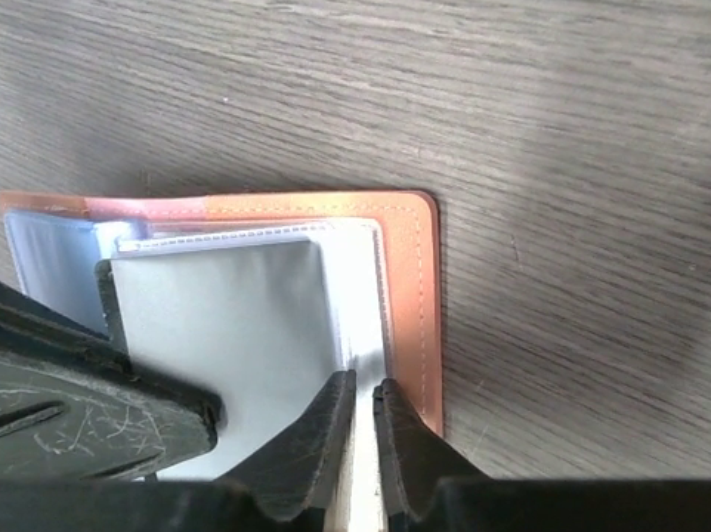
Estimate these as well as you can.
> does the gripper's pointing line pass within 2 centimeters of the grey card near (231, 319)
No
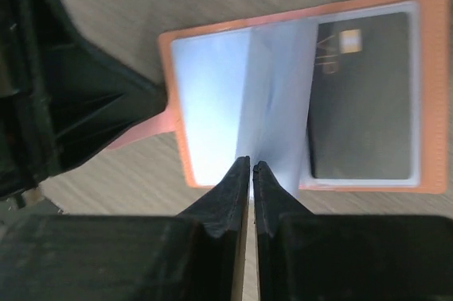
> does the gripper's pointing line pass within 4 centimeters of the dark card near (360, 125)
No
